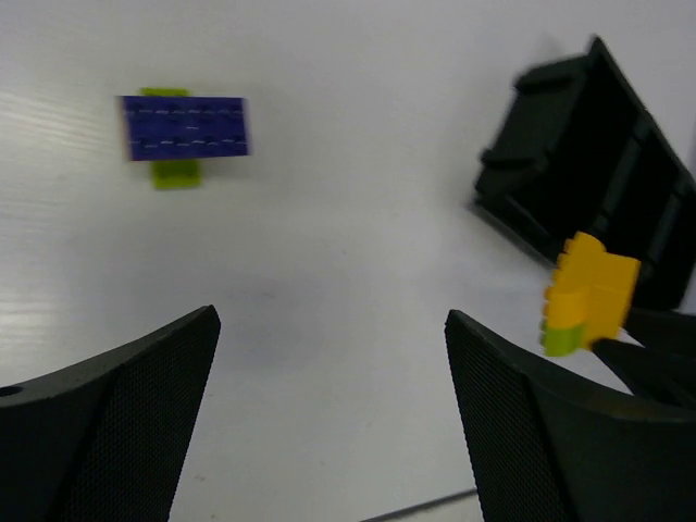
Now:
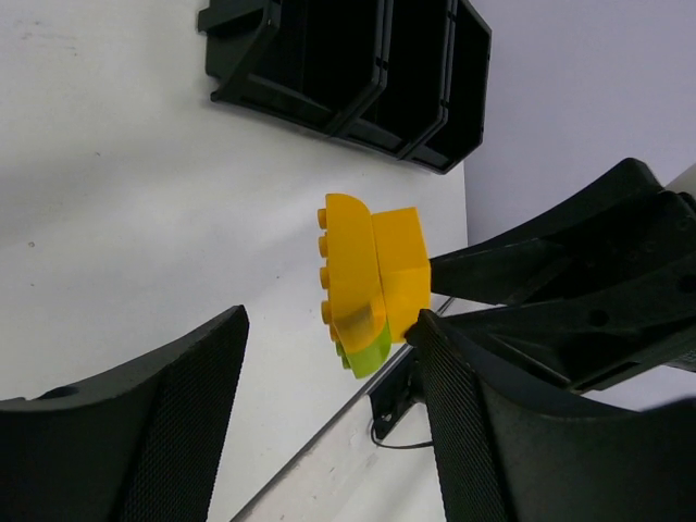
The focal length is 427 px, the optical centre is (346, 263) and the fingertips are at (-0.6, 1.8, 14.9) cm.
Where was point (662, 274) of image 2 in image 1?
out of view
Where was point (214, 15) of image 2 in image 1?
[495, 155]
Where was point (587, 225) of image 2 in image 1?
out of view
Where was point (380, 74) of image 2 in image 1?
[601, 221]
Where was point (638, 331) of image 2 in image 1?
out of view
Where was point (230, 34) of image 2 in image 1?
[501, 168]
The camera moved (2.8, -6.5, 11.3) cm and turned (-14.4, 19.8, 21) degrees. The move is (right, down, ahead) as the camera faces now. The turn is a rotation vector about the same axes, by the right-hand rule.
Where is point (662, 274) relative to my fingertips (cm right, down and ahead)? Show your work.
Match in image 1: out of view, so can't triangulate
Estimated depth ≈ 15.9 cm
Right of the camera ≈ 12.0 cm
Down from the camera ≈ 0.4 cm
From the fingertips = (right, down, depth) - fingertips = (12.0, 0.4, 15.9) - (-0.6, 1.8, 14.9) = (12.6, -1.4, 1.0) cm
Between the fingers? no
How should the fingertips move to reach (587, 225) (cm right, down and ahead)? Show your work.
Match in image 1: out of view, so can't triangulate
Estimated depth ≈ 19.4 cm
Right of the camera ≈ 11.1 cm
Down from the camera ≈ -1.8 cm
From the fingertips = (right, down, depth) - fingertips = (11.1, -1.8, 19.4) - (-0.6, 1.8, 14.9) = (11.7, -3.6, 4.5) cm
Between the fingers? no
